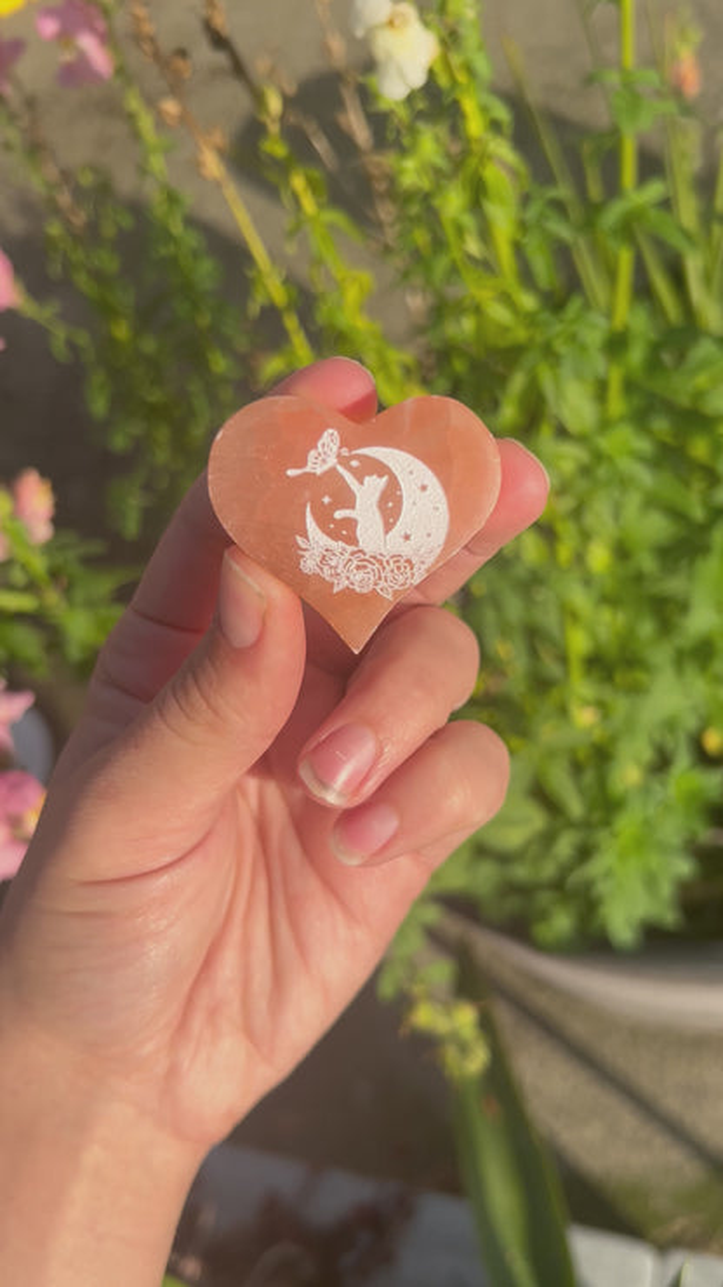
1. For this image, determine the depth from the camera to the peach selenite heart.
11.4 in.
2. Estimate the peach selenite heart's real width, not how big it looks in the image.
1.9 in.
